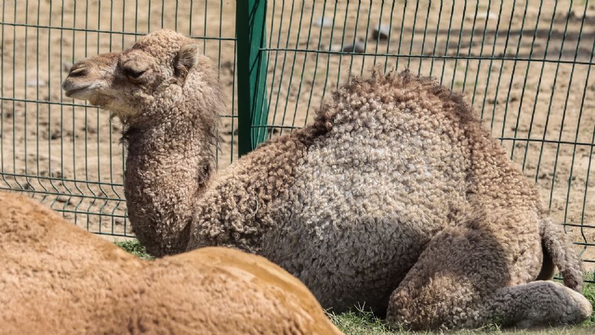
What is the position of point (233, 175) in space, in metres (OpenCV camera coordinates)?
(-0.38, 0.05, 11.05)

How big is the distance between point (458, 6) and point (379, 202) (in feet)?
66.7

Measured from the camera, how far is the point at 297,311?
572cm

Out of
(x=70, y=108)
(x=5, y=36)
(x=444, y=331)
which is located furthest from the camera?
(x=5, y=36)

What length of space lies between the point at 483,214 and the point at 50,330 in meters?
4.93

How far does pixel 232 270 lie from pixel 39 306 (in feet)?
2.06

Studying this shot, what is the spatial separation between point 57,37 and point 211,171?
56.3ft

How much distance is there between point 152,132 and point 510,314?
289 cm

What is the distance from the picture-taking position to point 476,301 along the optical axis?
9.66 m

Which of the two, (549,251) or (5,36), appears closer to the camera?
(549,251)

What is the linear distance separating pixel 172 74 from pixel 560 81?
12.3m

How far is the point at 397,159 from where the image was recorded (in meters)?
10.6

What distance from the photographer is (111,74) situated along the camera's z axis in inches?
442

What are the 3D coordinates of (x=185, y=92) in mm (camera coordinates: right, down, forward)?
(-703, -470, 11437)

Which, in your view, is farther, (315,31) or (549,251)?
(315,31)

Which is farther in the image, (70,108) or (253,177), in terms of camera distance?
(70,108)

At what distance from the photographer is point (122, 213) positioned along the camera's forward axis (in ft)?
52.3

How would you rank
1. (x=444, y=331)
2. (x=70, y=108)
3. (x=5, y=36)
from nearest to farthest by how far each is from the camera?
(x=444, y=331)
(x=70, y=108)
(x=5, y=36)

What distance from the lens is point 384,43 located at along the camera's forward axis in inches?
1062

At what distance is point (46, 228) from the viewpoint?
609 centimetres

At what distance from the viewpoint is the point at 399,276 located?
34.3 ft

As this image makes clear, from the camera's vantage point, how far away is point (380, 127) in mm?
10703

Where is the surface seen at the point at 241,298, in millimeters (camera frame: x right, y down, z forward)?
(-172, 402, 5617)
